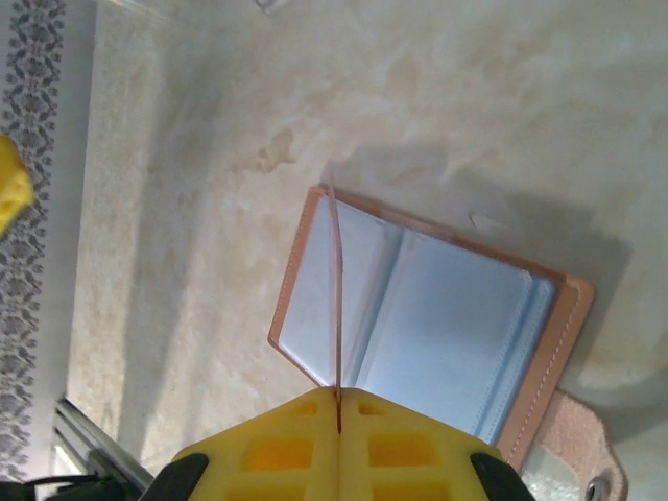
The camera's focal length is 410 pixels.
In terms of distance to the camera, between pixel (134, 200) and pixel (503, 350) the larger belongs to pixel (134, 200).
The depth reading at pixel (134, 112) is 20 inches.
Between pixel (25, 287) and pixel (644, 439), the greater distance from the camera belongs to pixel (25, 287).
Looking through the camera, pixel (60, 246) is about 27 inches away.
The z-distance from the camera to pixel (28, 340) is 25 inches.
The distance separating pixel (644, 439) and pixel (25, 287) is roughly 31 inches.
